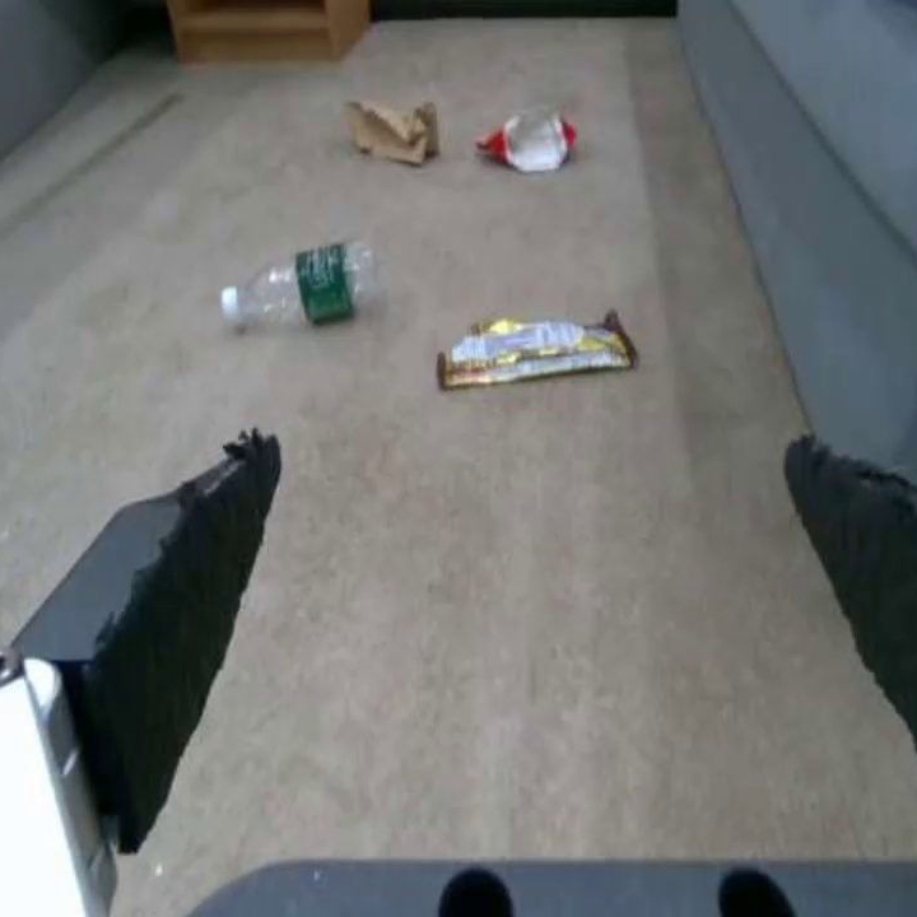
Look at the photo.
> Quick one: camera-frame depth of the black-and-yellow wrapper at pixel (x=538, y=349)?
I'd say 66.7 cm.
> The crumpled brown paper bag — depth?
Around 103.6 cm.
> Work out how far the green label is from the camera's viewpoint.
Maybe 69.8 cm.
